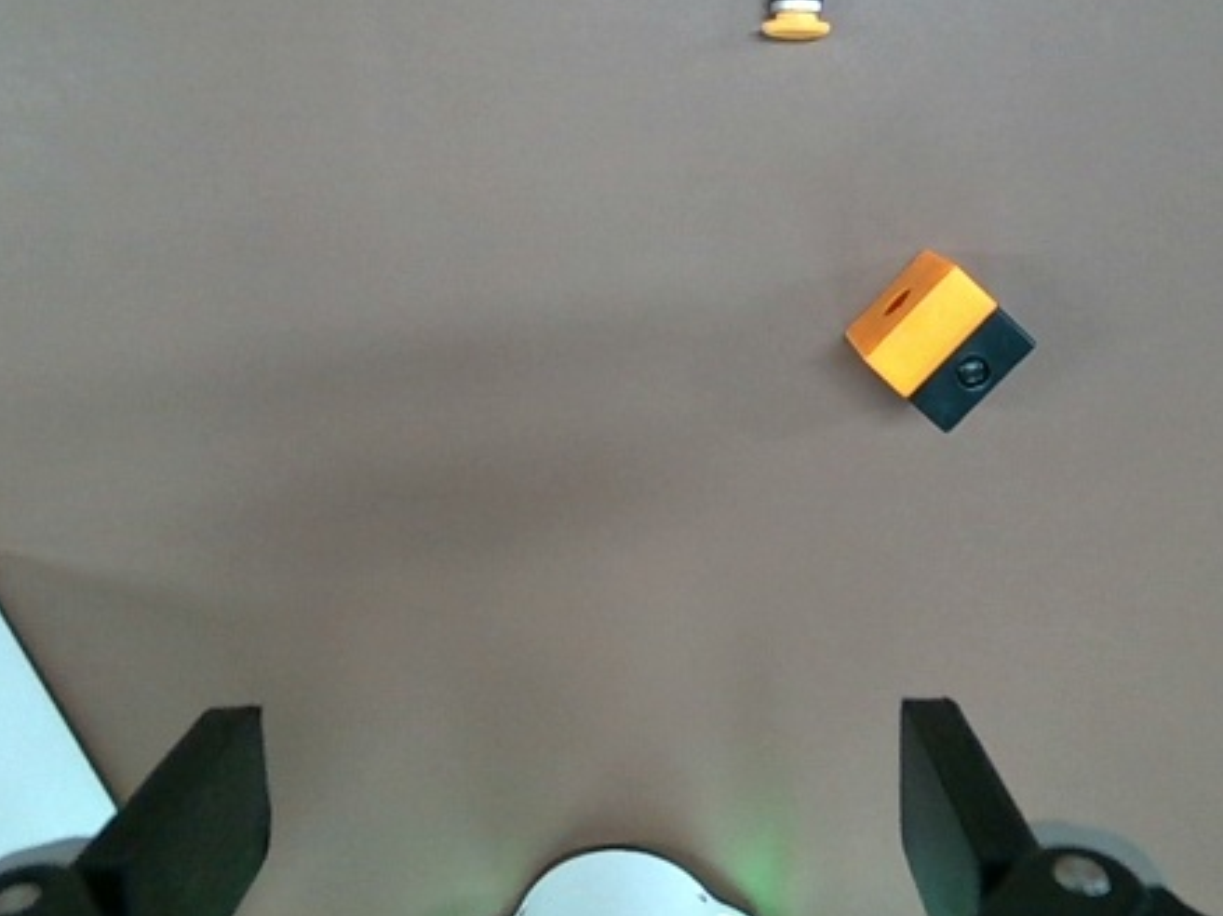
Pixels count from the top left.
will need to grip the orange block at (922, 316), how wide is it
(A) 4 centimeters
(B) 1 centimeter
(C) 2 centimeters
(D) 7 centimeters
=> (D)
